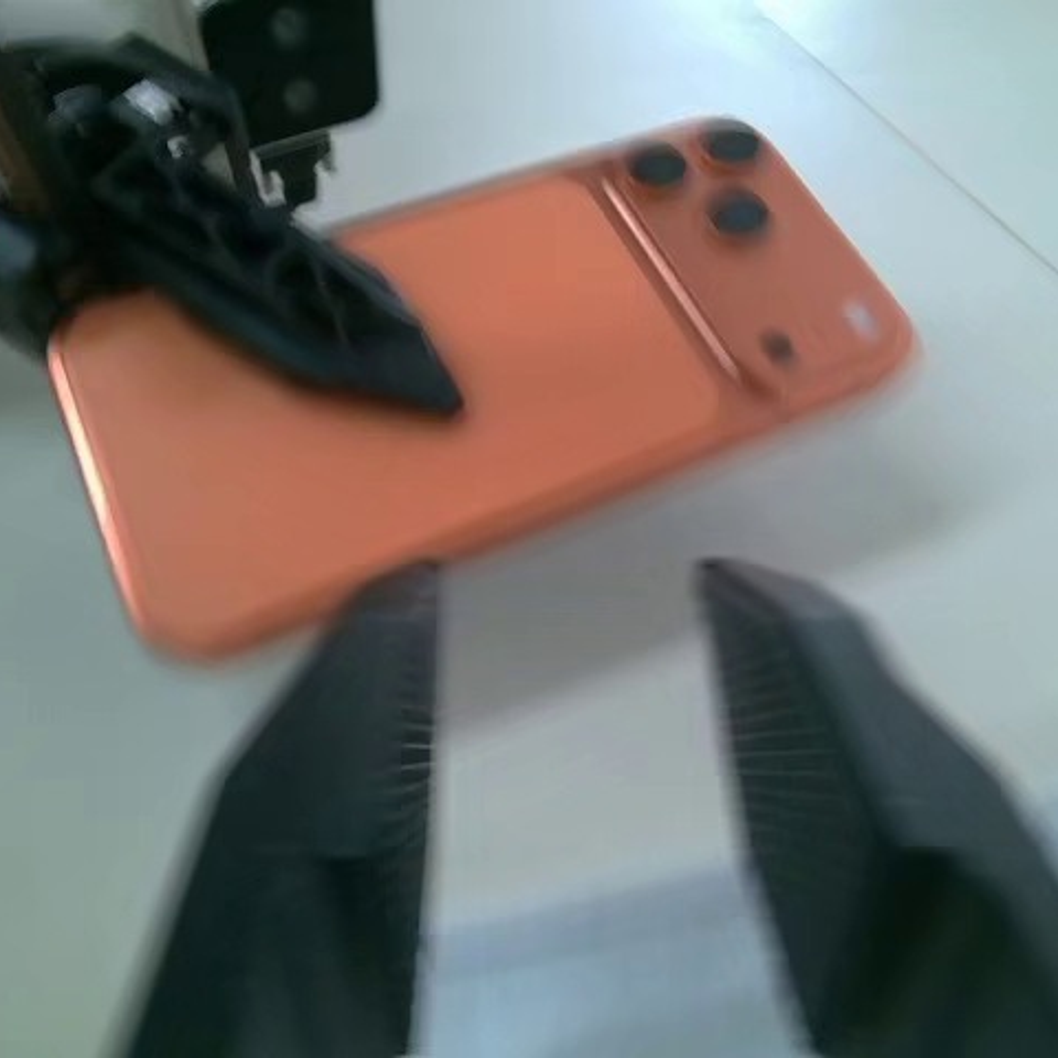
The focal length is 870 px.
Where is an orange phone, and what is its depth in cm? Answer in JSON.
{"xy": [635, 307], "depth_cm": 17.4}
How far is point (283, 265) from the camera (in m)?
0.151
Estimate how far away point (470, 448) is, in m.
0.154
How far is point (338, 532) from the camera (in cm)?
14.4
